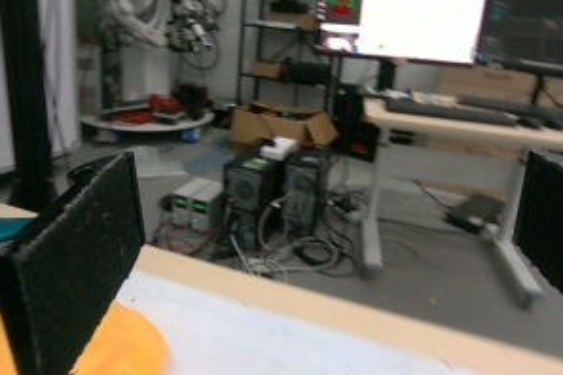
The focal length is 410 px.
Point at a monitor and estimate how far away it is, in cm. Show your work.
Pixel: (400, 10)
Edge pixels: (318, 20), (479, 28)
Span in pixels = sqrt((479 - 318)^2 + (28 - 20)^2) = 161 px
Real span: about 61.8 cm
Depth = focal length * real span / span in pixels = 410 * 61.8 / 161 = 157.4 cm
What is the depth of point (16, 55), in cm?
122.1
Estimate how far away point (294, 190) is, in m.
1.785
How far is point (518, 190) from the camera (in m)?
1.730
